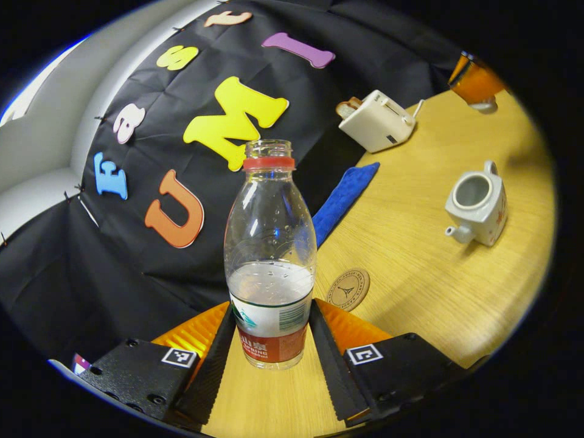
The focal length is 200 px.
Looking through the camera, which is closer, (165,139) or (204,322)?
(204,322)

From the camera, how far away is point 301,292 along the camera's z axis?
0.359 feet

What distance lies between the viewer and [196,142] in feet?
1.933

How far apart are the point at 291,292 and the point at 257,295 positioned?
0.064 ft

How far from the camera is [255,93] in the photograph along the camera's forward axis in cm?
51.9

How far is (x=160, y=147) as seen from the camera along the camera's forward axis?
0.605m

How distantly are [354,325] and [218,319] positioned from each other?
0.090 metres

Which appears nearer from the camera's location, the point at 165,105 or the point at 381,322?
the point at 381,322

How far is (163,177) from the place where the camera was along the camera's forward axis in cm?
63.7

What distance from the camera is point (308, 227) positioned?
11.2cm

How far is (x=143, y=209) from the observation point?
2.185 ft

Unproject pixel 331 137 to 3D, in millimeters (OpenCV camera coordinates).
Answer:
(132, -299, 564)

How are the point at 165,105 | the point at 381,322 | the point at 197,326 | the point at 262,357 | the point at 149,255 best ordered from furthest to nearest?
the point at 149,255, the point at 165,105, the point at 381,322, the point at 262,357, the point at 197,326

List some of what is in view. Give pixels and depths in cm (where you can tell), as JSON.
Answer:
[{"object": "water bottle", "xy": [270, 255]}, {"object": "coaster", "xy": [348, 289], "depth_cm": 29.6}, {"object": "teapot", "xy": [476, 206]}]

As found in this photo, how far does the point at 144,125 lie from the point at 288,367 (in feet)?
3.300

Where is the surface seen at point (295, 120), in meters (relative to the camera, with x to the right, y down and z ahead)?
(0.020, -0.359, 0.547)

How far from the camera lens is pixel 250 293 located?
103 mm

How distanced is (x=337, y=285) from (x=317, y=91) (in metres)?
0.645
